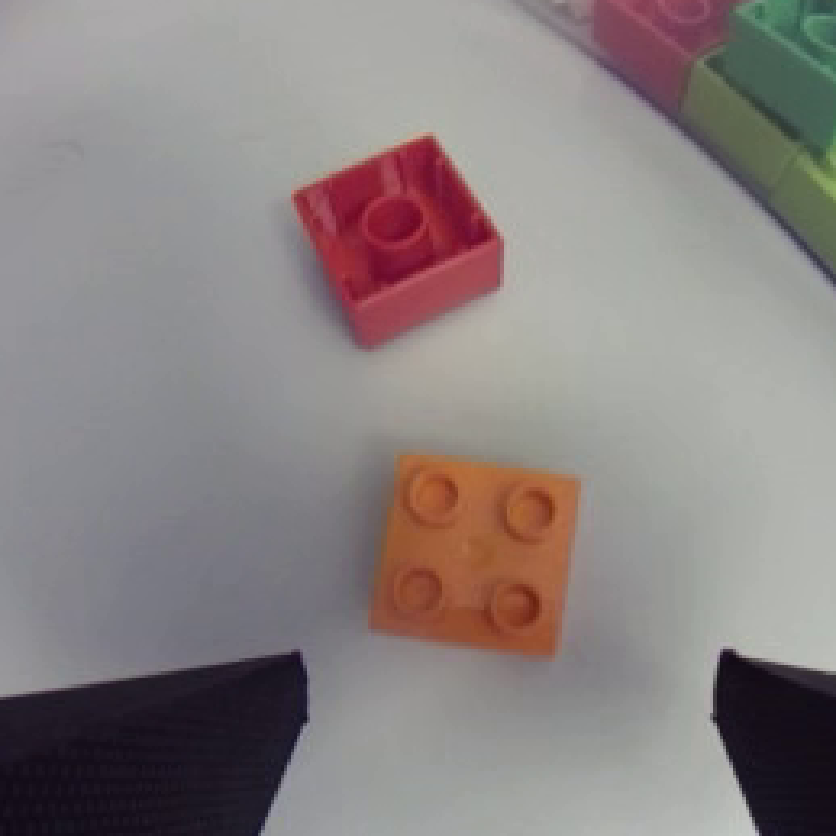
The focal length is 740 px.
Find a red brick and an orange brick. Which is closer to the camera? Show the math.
Red brick: at (395, 237), depth ≈ 14.4 cm
Orange brick: at (476, 547), depth ≈ 12.1 cm
Compare the depths: 12.1 < 14.4
Answer: orange brick
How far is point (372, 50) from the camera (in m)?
0.172
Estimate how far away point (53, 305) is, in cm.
15.1
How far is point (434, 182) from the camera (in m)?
0.144
